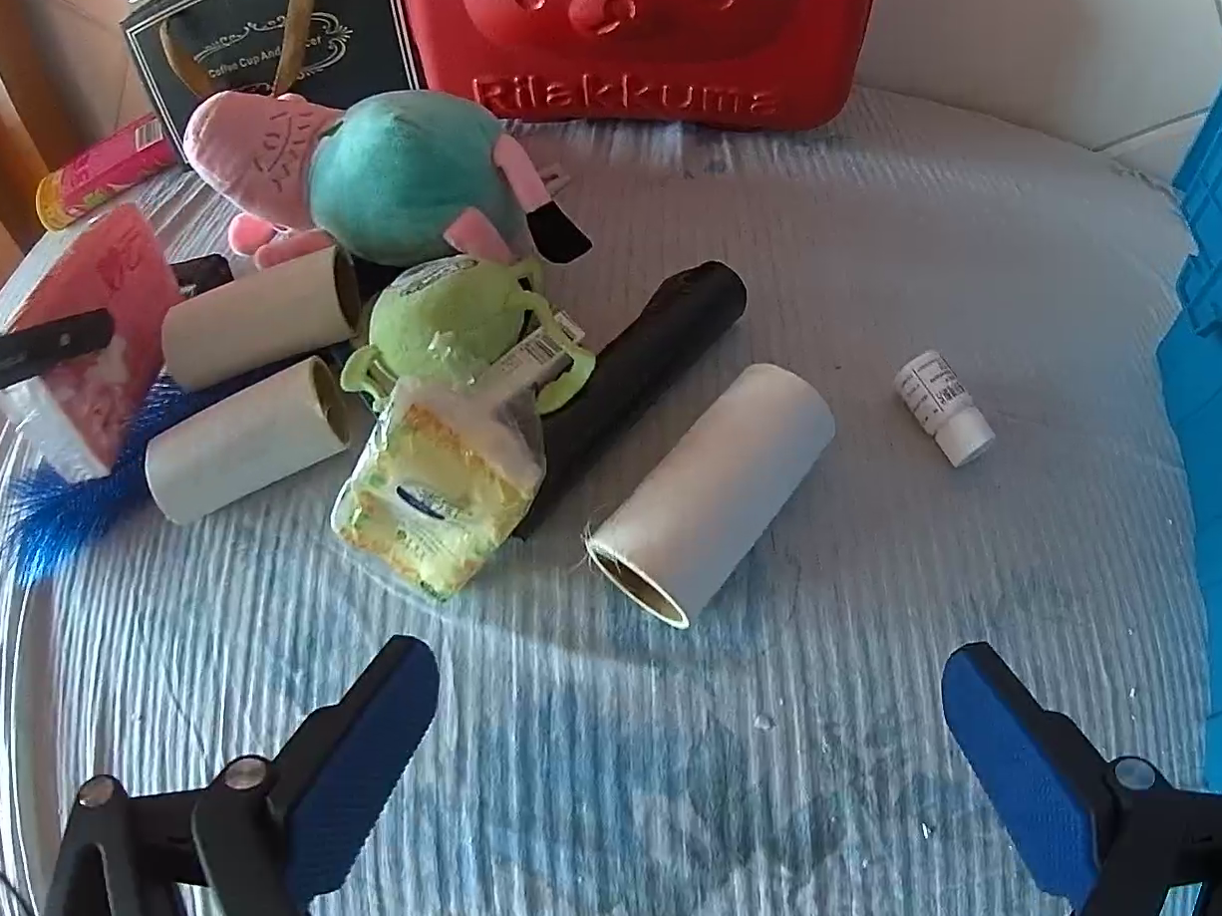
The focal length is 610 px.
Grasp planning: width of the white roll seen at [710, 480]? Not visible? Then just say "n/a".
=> Roughly 45 mm.
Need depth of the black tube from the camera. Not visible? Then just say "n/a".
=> The black tube sits about 252 mm away.
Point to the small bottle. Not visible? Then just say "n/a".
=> [944, 408]
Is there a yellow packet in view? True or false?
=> true
